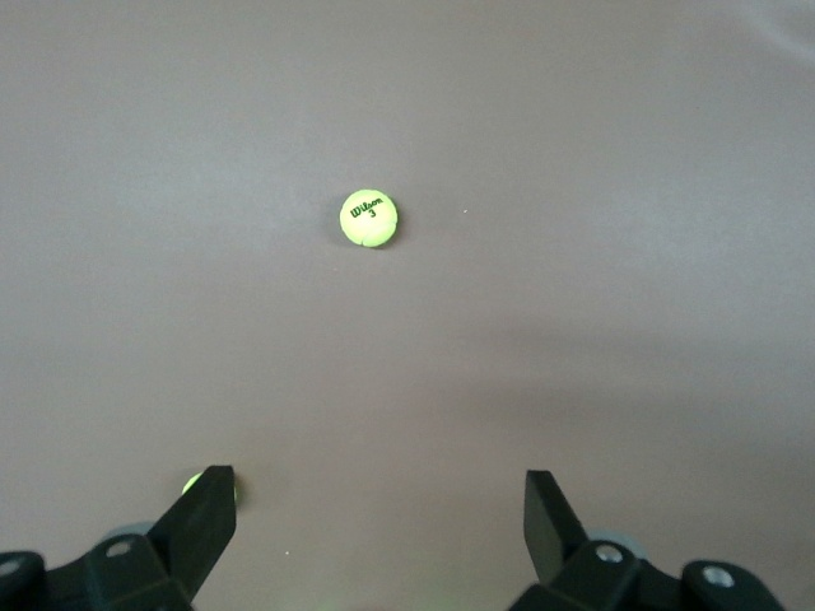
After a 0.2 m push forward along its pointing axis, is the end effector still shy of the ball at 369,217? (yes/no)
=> Yes
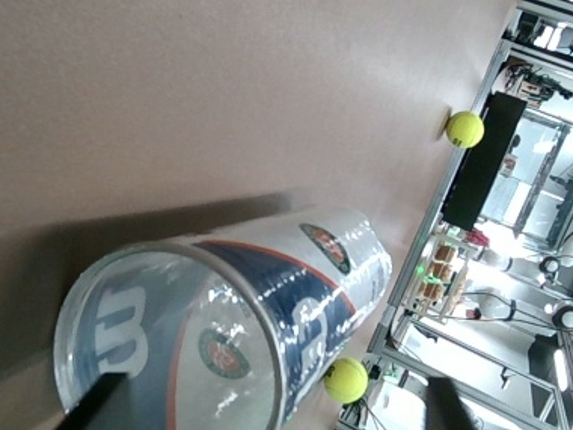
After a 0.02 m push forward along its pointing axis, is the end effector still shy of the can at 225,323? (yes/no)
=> Yes
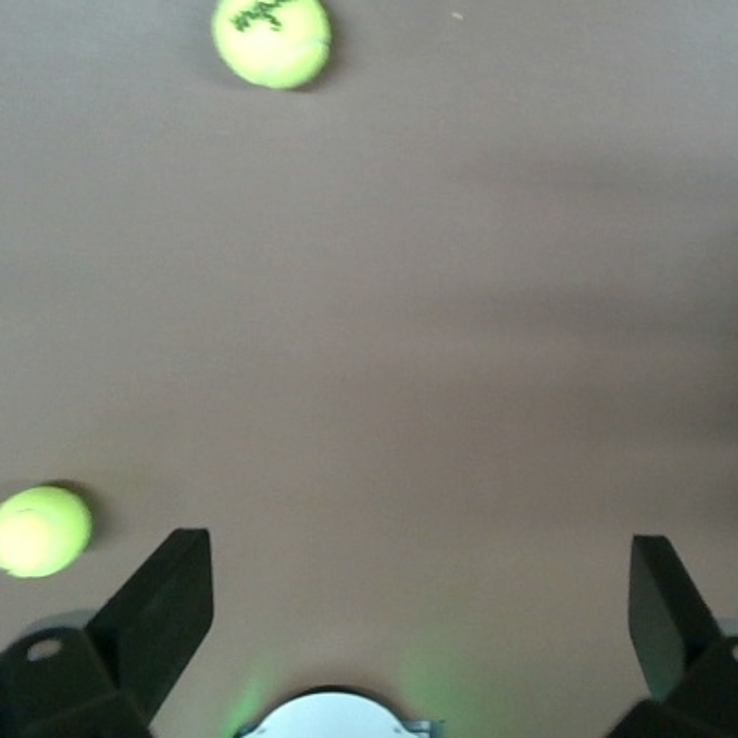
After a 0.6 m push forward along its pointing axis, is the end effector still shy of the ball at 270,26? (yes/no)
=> No
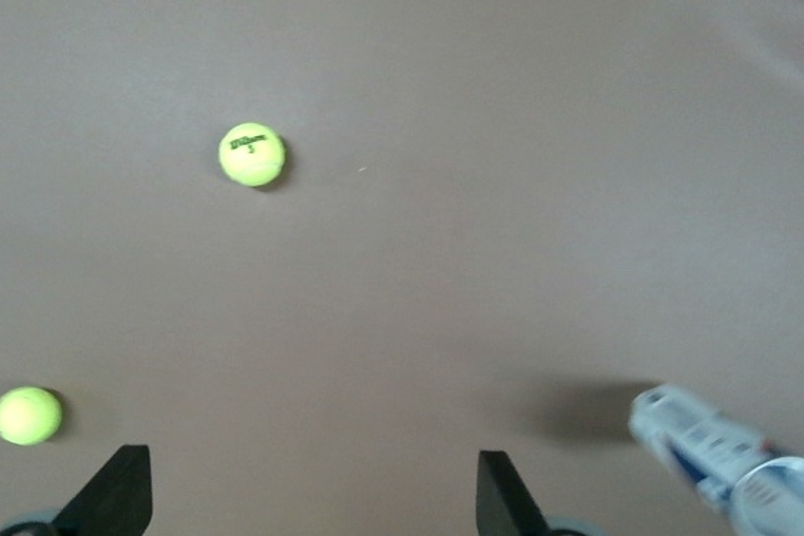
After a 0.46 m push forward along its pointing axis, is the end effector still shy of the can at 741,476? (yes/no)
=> No
